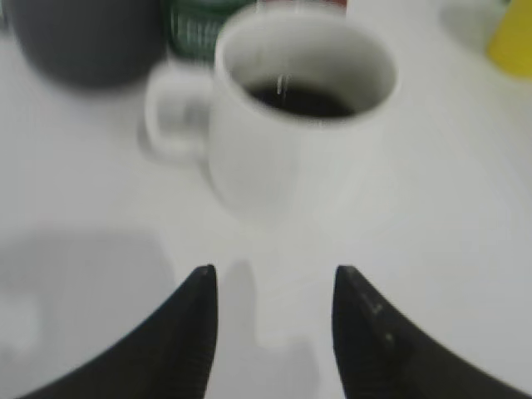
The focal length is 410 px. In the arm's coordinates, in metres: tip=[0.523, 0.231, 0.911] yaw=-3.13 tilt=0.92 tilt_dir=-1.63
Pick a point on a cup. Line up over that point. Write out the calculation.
Cup: pixel (281, 165)
Where the gripper would land: (254, 346)
Gap right in the picture ≈ 0.007 m
Gap up in the picture ≈ 0.066 m
Picture right, in the arm's axes = (cos(yaw), sin(yaw)) = (cos(-3.13), sin(-3.13)) = (-1.000, -0.012)
Picture up, in the arm's axes = (-sin(yaw), cos(yaw)) = (0.012, -1.000)
Move = gap right * picture right + gap up * picture up = 0.007 * (-1.000, -0.012) + 0.066 * (0.012, -1.000) = (-0.006, -0.066) m
New position = tip + move = (0.523, 0.231) + (-0.006, -0.066) = (0.517, 0.165) m
Length of the move = sqrt((-0.006)^2 + (-0.066)^2) = 0.066 m
Lined up to begin with (within 0.02 m)? 0.066 >= 0.02, so no
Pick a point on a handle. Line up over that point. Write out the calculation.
Handle: pixel (179, 89)
Where the gripper would land: (254, 346)
Gap right in the picture ≈ -0.040 m
Gap up in the picture ≈ 0.096 m
Picture right, in the arm's axes = (cos(yaw), sin(yaw)) = (cos(-3.13), sin(-3.13)) = (-1.000, -0.012)
Picture up, in the arm's axes = (-sin(yaw), cos(yaw)) = (0.012, -1.000)
Move = gap right * picture right + gap up * picture up = -0.040 * (-1.000, -0.012) + 0.096 * (0.012, -1.000) = (0.041, -0.096) m
New position = tip + move = (0.523, 0.231) + (0.041, -0.096) = (0.564, 0.135) m
Length of the move = sqrt(0.041^2 + (-0.096)^2) = 0.104 m
Lined up to begin with (within 0.02 m)? 0.104 >= 0.02, so no
